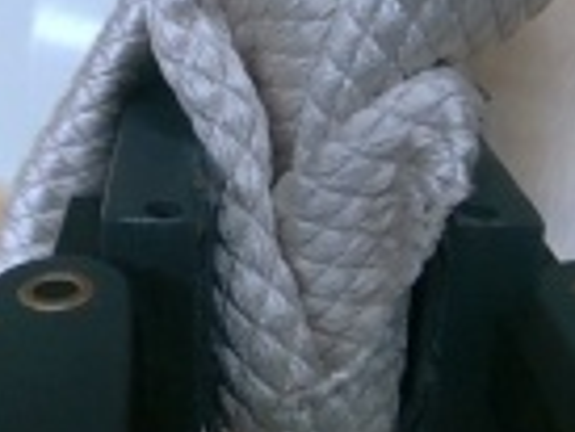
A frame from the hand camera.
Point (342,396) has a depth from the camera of 8.5 centimeters.
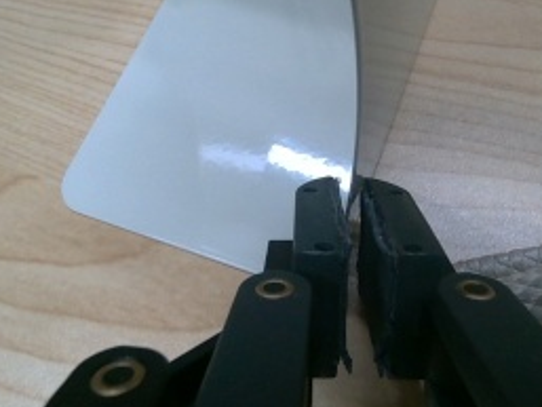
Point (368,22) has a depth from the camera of 12.7 centimeters.
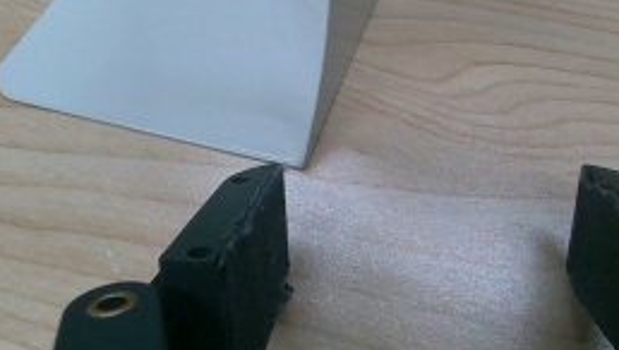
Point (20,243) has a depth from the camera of 12.0 centimeters.
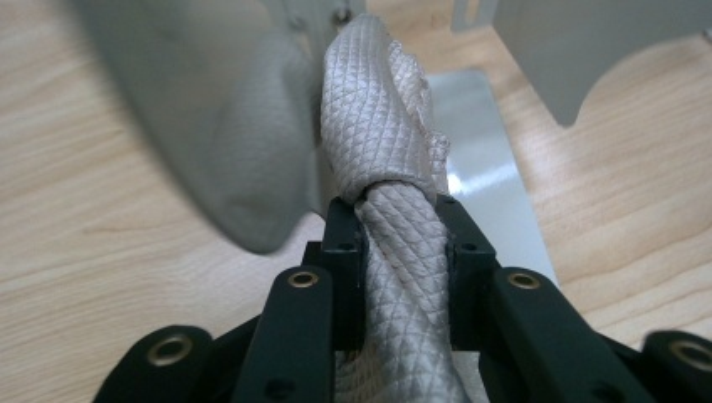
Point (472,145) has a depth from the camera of 18.8 centimeters.
